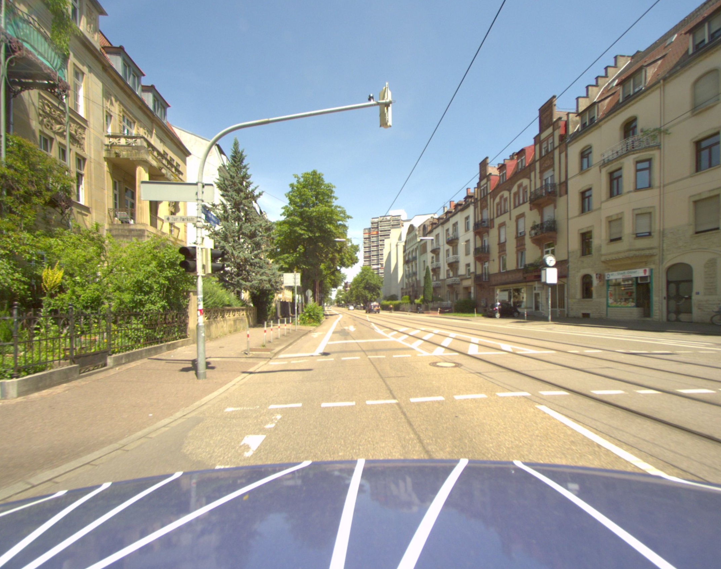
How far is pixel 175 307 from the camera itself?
1054cm

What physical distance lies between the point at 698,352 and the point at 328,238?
21.5 meters

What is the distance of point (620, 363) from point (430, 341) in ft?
21.1

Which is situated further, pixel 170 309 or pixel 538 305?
pixel 538 305

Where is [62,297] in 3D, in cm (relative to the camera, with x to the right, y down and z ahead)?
(-905, 44, 927)

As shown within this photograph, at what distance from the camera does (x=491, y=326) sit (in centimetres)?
2355

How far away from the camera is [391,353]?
10365 mm

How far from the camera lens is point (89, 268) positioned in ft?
35.2

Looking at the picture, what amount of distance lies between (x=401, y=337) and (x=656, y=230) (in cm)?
1830

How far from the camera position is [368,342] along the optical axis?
14.2 metres

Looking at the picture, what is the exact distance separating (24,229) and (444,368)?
1251cm

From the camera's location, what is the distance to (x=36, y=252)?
350 inches

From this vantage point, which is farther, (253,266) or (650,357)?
(253,266)

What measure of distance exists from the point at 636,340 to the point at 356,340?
13.0 metres

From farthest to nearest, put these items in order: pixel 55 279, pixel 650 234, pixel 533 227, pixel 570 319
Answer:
pixel 533 227, pixel 570 319, pixel 650 234, pixel 55 279

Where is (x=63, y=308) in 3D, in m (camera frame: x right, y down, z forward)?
(-8.38, 0.71, 8.59)

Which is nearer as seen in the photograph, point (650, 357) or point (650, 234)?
point (650, 357)

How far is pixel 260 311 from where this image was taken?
24.1 meters

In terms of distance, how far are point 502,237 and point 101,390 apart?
39.0 metres

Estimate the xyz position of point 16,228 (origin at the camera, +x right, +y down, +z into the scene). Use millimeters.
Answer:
(-9784, -1558, 8840)

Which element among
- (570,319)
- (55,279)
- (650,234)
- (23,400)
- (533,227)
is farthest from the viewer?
(533,227)

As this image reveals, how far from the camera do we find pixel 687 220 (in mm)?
18022

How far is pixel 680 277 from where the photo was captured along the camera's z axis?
18322mm
